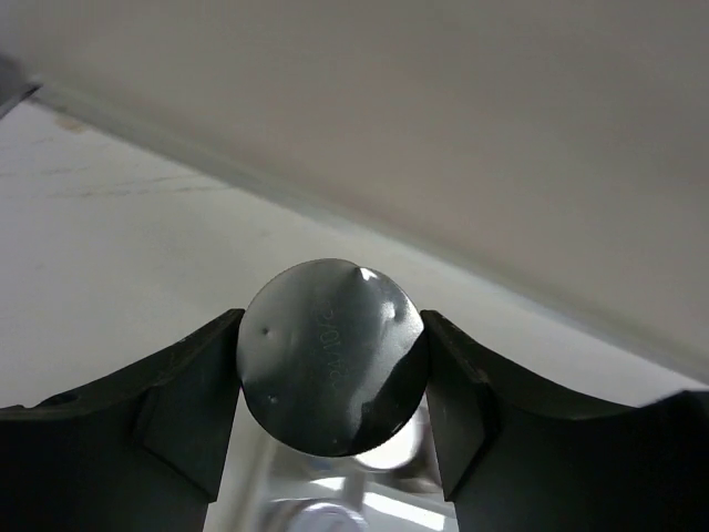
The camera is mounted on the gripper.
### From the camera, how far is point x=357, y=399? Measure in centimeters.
11.2

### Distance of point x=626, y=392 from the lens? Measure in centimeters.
60.4

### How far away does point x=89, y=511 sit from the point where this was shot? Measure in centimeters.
6.6

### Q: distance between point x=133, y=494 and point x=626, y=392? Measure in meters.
0.698

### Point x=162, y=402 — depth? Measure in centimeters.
8.4

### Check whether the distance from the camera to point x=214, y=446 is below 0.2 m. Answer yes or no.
yes

